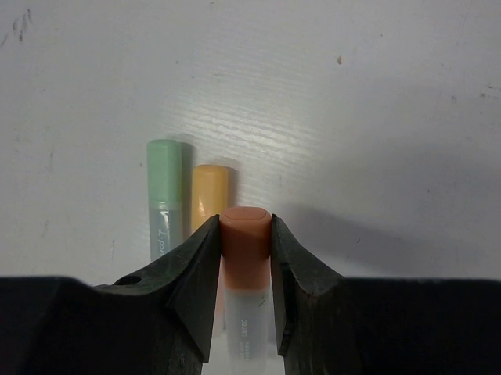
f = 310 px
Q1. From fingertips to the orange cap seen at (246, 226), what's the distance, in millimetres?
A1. 14mm

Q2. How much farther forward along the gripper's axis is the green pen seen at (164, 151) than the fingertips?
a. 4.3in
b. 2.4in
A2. b. 2.4in

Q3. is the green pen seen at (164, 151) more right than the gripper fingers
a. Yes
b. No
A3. b. No

